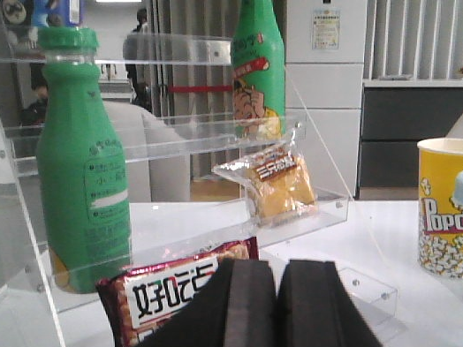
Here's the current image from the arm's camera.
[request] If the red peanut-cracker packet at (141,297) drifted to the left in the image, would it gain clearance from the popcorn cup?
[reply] yes
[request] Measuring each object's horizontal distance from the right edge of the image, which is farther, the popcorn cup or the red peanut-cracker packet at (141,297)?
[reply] the red peanut-cracker packet
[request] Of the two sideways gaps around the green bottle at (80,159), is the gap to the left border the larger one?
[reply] no
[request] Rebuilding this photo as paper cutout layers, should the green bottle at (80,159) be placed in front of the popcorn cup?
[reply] yes
